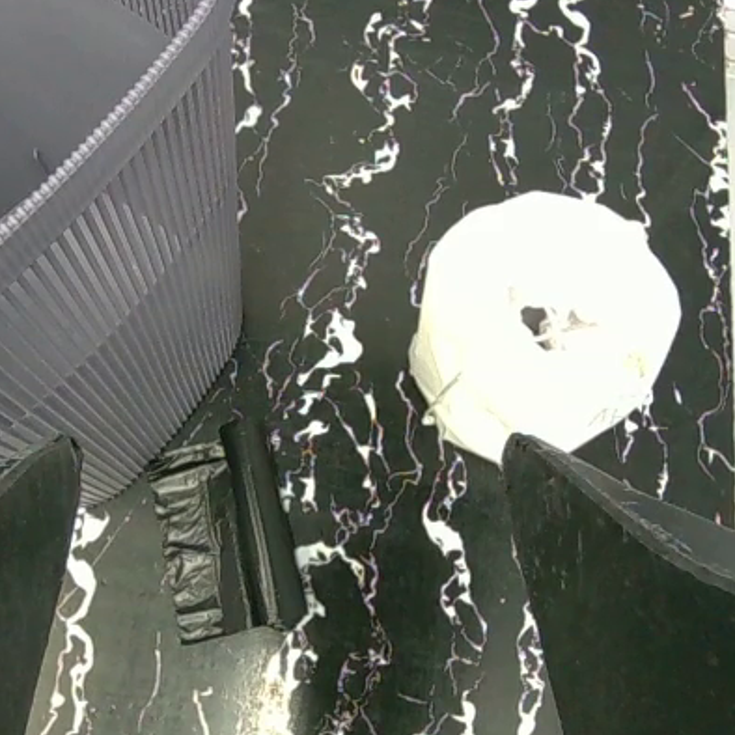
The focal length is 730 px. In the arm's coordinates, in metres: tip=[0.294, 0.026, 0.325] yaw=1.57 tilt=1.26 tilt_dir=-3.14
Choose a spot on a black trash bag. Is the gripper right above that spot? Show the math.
Black trash bag: pixel (234, 581)
Going straight down, the gripper lands at: (310, 592)
Error right in the picture ≈ -0.046 m
Error up in the picture ≈ 0.007 m
Picture right, in the arm's axes = (cos(yaw), sin(yaw)) = (cos(1.57), sin(1.57)) = (0.001, 1.000)
Picture up, in the arm's axes = (-sin(yaw), cos(yaw)) = (-1.000, 0.001)
Move = error right × picture right + error up × picture up = -0.046 × (0.001, 1.000) + 0.007 × (-1.000, 0.001) = (-0.007, -0.046) m
New position = tip + move = (0.294, 0.026) + (-0.007, -0.046) = (0.287, -0.020) m
Distance to move = √((-0.007)² + (-0.046)²) = 0.047 m
Lined up (within 0.02 m)? 0.047 ≥ 0.02, so no
